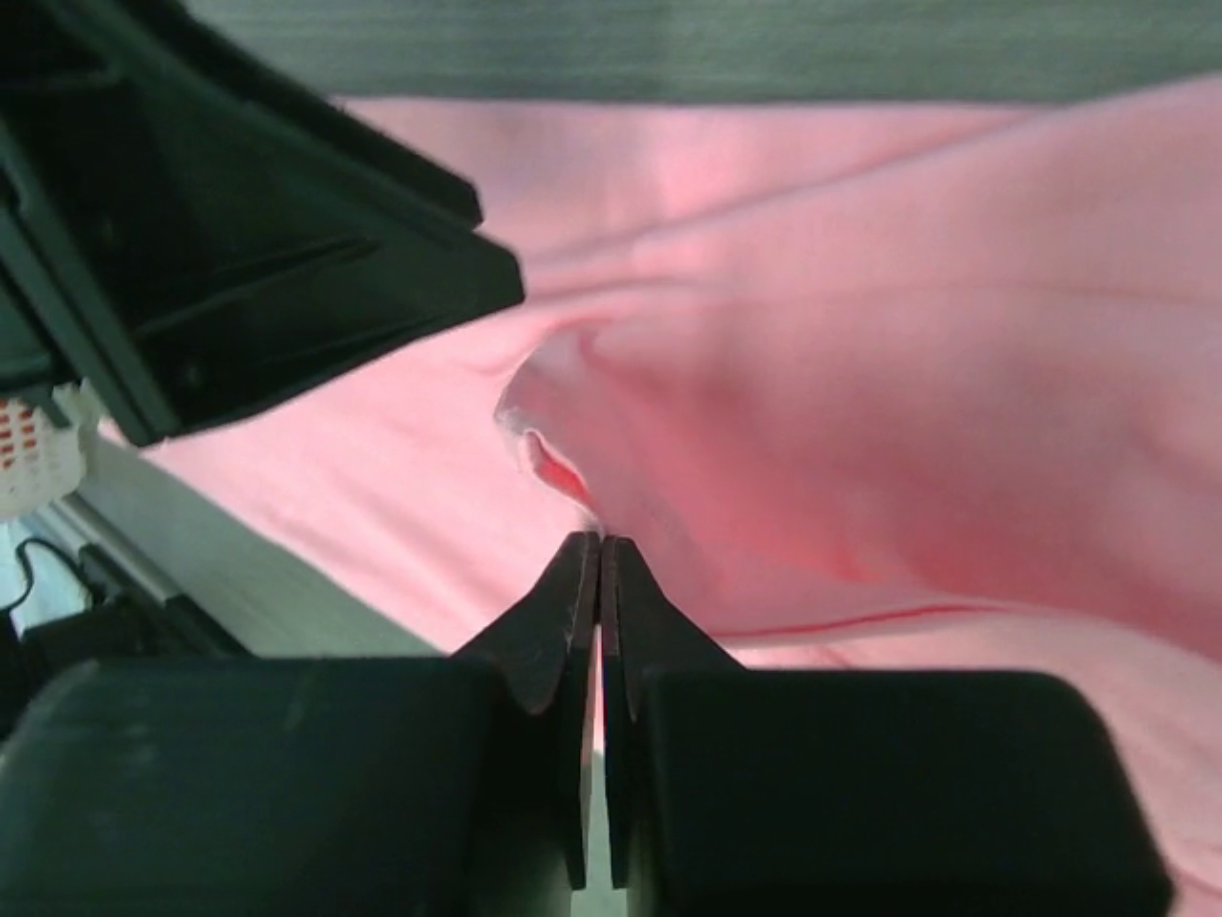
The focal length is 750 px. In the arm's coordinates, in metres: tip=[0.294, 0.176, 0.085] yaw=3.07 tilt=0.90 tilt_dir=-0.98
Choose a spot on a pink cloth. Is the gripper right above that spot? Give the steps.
Pink cloth: pixel (875, 362)
Going straight down, the gripper lands at: (754, 486)
Gap right in the image ≈ 0.030 m
Gap up in the image ≈ 0.035 m
Image right, in the arm's axes = (cos(yaw), sin(yaw)) = (cos(3.07), sin(3.07)) = (-0.997, 0.072)
Image up, in the arm's axes = (-sin(yaw), cos(yaw)) = (-0.072, -0.997)
Move = gap right · image right + gap up · image up = 0.030 · (-0.997, 0.072) + 0.035 · (-0.072, -0.997) = (-0.032, -0.033) m
Target = tip + move = (0.294, 0.176) + (-0.032, -0.033) = (0.262, 0.143) m
Distance to move = √((-0.032)² + (-0.033)²) = 0.046 m
Lined up (within 0.02 m)? 0.046 ≥ 0.02, so no
